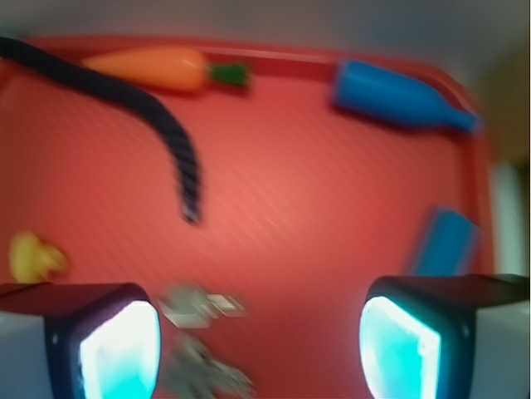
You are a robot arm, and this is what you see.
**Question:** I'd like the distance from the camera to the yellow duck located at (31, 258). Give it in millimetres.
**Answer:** About 175 mm.

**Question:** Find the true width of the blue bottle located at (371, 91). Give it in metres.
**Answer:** About 0.035 m.

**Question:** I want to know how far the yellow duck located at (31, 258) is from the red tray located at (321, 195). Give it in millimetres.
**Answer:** About 208 mm.

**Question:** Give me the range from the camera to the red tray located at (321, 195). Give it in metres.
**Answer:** About 0.204 m.

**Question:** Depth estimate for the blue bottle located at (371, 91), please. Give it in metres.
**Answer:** About 0.196 m.

